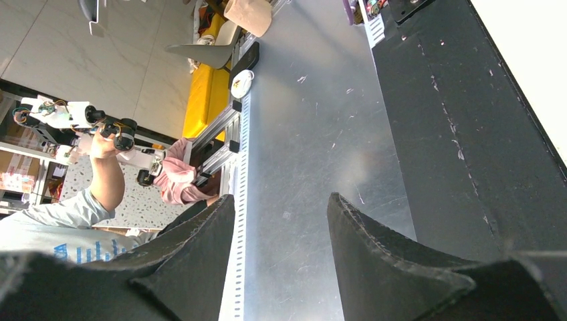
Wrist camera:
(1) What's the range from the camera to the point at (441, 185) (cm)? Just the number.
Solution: 29.8
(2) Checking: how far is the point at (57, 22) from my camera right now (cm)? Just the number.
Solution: 224.8
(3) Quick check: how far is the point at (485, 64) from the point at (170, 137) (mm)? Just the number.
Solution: 2645
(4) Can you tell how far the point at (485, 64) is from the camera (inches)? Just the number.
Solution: 11.8
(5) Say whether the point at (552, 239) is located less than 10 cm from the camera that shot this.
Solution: No.
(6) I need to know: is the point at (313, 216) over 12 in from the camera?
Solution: Yes.
